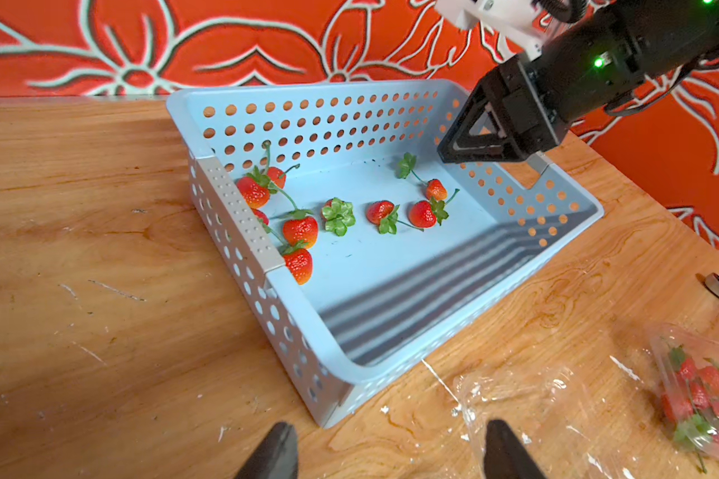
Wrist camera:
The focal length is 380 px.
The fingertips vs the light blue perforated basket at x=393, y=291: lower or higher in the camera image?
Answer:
Lower
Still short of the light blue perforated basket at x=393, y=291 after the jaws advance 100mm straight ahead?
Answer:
Yes
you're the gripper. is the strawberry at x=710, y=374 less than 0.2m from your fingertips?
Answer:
No
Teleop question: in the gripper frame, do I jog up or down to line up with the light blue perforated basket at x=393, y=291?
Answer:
Down
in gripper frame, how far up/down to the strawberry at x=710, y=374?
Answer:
Down: 152mm
